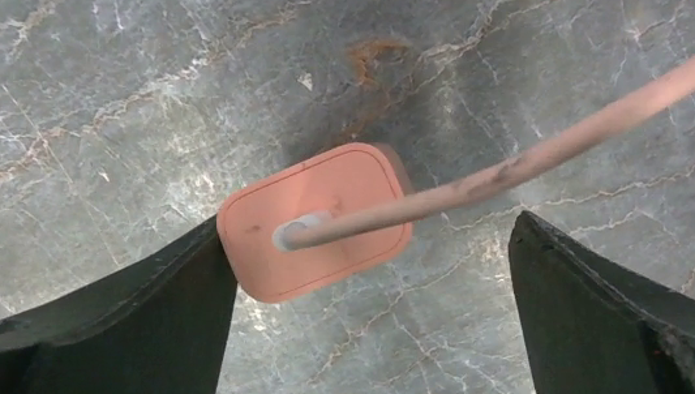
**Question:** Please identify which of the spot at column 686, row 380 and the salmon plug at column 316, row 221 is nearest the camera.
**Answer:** the spot at column 686, row 380

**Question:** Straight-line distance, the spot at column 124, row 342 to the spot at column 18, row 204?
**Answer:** Somewhere around 131 mm.

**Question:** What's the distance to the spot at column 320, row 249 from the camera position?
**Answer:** 132 mm, roughly.

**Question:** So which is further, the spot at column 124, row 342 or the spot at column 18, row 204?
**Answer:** My answer is the spot at column 18, row 204.

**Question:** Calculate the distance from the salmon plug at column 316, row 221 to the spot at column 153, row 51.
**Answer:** It comes to 84 mm.

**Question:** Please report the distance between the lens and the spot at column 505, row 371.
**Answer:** About 201 mm.

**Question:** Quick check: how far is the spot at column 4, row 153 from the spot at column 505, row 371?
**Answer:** They're about 183 mm apart.

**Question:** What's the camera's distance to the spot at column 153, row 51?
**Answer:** Maybe 172 mm.

